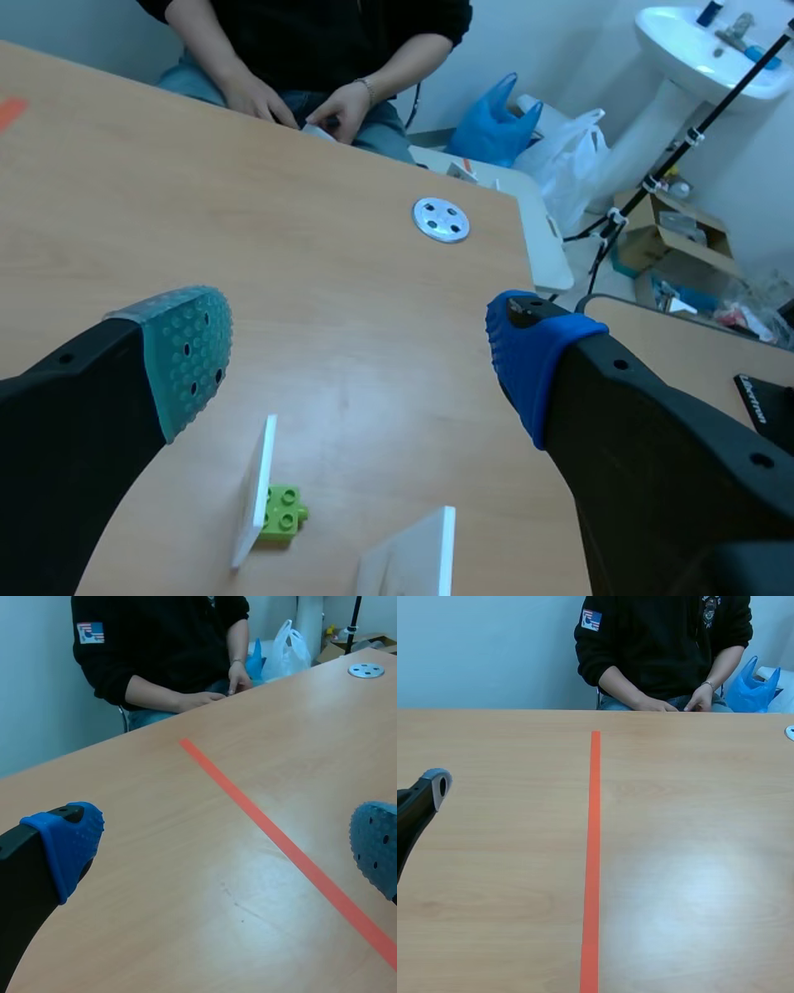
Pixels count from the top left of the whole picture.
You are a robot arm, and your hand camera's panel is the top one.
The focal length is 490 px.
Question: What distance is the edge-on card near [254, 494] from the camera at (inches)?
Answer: 10.3

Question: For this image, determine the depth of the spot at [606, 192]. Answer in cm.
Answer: 212.6

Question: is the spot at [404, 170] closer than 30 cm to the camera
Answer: no

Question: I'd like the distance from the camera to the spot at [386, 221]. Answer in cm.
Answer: 58.7

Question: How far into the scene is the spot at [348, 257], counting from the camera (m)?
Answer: 0.525

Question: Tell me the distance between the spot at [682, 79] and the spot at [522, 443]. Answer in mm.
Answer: 1557

